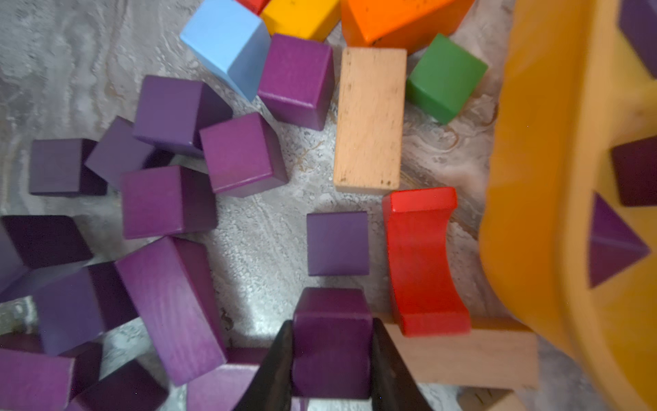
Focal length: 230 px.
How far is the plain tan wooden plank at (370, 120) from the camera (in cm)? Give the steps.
Physical size ≈ 2.8 cm
Endpoints: (338, 118), (402, 122)
Size in the image = sqrt((402 - 338)^2 + (122 - 118)^2) = 64 px
Depth = focal length * physical size / size in the image = 230 * 2.8 / 64 = 10.1 cm
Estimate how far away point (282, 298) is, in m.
0.128
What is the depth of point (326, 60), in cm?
10.6
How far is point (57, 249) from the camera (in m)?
0.122
